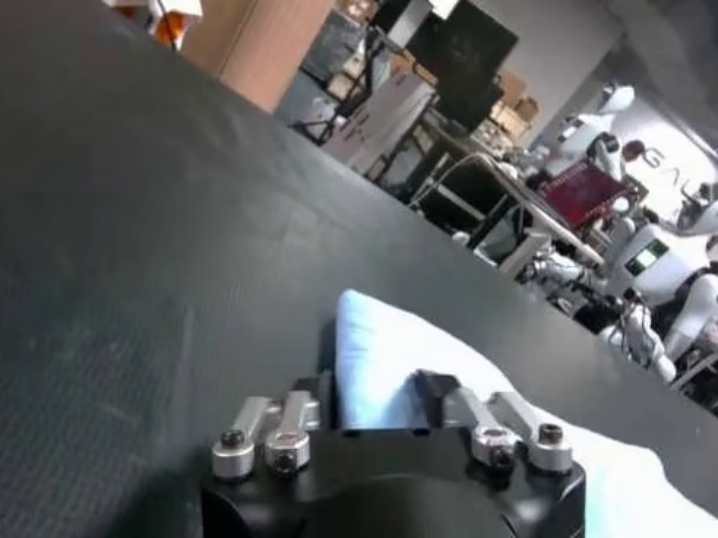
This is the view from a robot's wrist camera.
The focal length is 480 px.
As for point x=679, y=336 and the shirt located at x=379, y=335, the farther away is point x=679, y=336.
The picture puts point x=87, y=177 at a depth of 24.8 centimetres.
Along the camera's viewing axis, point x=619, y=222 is 210.5 centimetres out.
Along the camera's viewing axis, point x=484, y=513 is 12.9 centimetres out.
